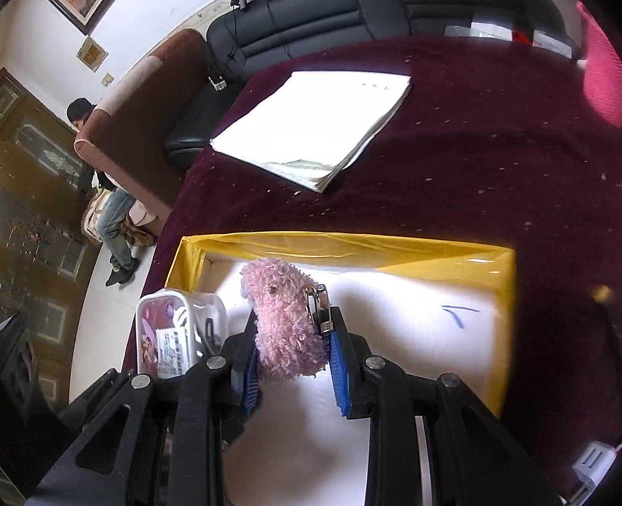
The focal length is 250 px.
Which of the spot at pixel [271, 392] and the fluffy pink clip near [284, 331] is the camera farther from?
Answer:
spot at pixel [271, 392]
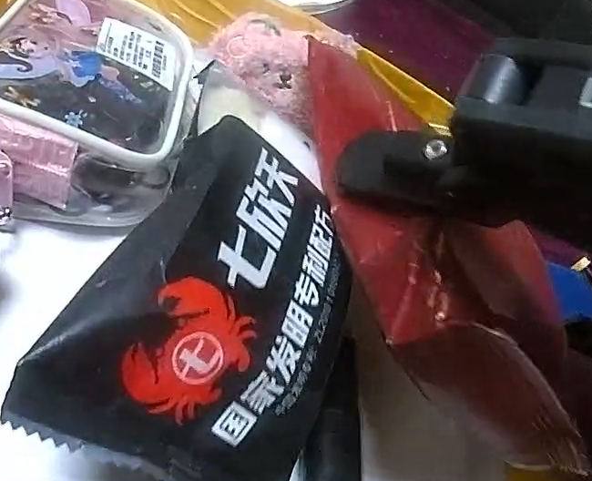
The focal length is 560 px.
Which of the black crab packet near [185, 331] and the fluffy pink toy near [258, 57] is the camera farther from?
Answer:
fluffy pink toy
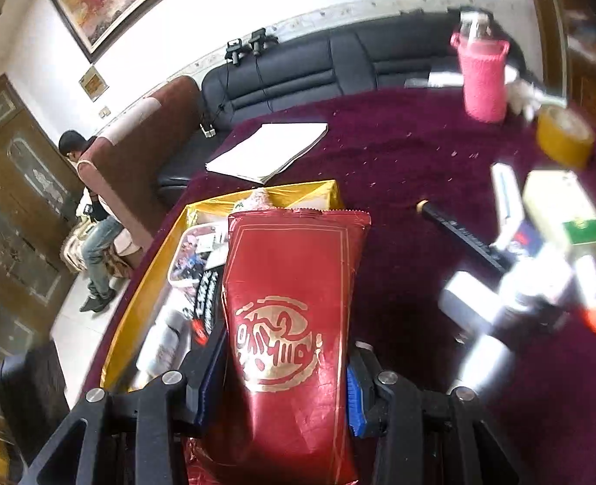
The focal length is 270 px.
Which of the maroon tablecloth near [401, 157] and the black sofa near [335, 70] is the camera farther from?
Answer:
black sofa
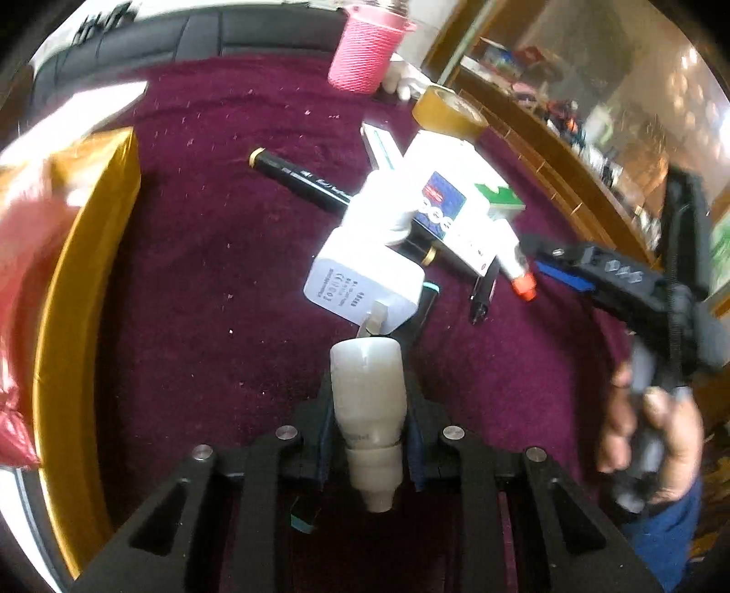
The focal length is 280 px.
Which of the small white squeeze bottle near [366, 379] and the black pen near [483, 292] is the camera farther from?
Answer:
black pen
